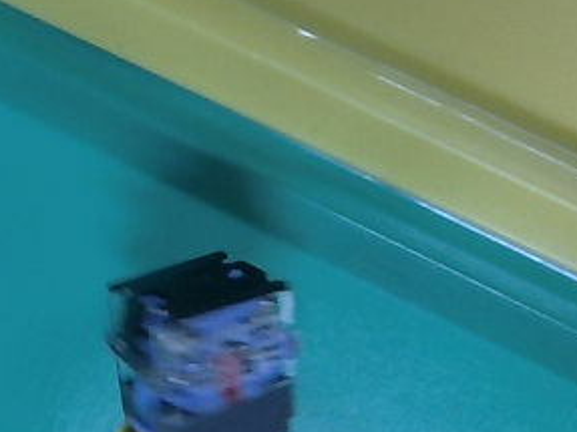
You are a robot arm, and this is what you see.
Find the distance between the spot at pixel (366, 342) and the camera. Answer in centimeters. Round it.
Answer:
About 25cm.
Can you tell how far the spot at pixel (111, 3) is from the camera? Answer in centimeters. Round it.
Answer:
About 21cm.
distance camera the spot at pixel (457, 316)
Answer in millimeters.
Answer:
About 245mm.
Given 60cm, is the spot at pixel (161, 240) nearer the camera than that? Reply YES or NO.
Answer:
YES.
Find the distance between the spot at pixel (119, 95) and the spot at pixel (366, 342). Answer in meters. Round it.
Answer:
About 0.09m.
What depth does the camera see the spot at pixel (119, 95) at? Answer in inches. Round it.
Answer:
About 9in.
